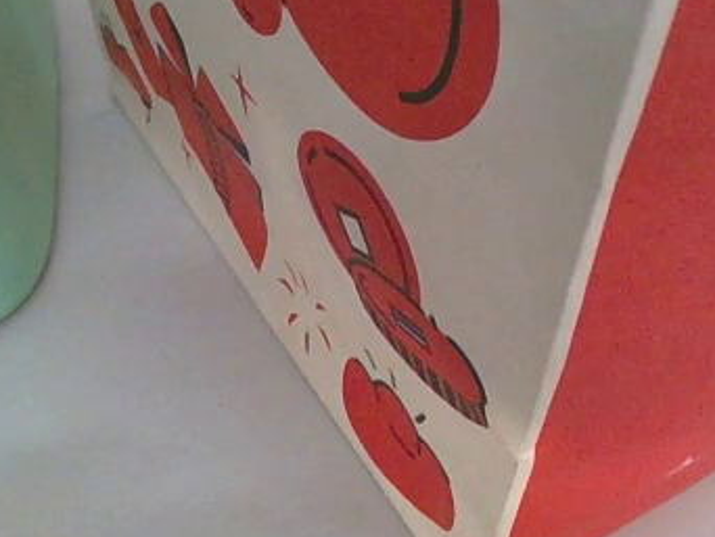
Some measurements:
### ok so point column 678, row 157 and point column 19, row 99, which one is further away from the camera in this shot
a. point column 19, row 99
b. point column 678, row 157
a

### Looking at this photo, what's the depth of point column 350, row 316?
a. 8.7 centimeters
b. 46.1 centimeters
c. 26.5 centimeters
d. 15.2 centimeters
d

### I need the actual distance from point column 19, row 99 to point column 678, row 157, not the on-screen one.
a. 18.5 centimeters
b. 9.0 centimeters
a

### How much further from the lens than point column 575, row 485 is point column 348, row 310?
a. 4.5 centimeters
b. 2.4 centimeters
b

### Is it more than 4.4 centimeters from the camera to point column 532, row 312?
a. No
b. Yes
b

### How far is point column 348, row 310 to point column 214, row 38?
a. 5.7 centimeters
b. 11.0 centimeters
a

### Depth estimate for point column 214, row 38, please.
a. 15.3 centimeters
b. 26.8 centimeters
a

